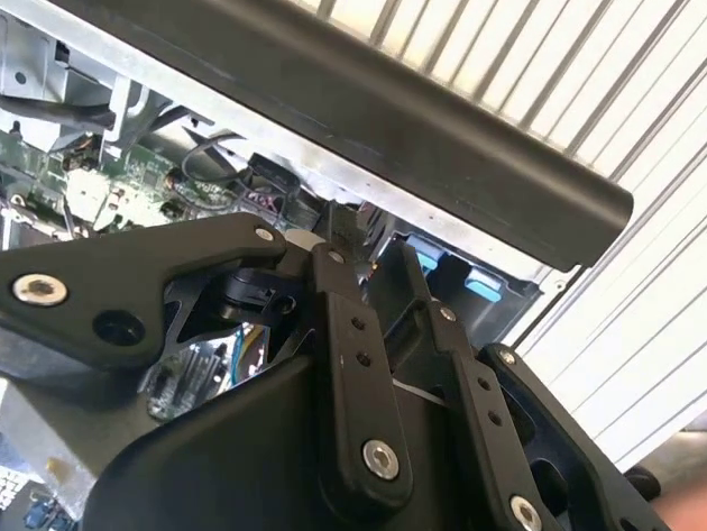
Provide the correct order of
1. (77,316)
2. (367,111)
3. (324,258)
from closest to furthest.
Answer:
1. (77,316)
2. (324,258)
3. (367,111)

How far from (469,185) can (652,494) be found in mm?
611

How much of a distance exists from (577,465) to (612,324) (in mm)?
340

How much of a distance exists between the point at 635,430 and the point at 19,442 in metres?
0.50

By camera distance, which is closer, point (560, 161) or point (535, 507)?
point (535, 507)

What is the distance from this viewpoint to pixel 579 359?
0.40 meters

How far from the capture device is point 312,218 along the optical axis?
347 mm

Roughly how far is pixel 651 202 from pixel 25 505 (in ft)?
1.85

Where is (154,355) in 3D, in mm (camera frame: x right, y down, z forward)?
(-30, 14, 67)

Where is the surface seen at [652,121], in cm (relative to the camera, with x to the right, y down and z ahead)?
(20.7, -10.0, 30.5)

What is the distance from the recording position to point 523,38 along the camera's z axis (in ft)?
0.94

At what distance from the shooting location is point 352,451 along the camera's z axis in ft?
0.21

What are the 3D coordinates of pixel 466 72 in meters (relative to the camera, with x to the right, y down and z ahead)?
(0.076, -0.131, 0.299)

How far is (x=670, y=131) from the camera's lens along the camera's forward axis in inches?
12.06

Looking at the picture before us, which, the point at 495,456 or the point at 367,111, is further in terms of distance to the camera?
the point at 367,111

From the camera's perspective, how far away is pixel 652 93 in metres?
0.30

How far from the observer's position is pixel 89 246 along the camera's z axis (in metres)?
0.08

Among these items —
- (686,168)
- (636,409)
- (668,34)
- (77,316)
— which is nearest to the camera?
(77,316)

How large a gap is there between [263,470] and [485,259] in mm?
140

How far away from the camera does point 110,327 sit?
2.72 inches

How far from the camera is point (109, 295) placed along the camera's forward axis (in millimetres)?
71

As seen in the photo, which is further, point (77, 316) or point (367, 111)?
point (367, 111)

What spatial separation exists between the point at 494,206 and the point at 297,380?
119 millimetres
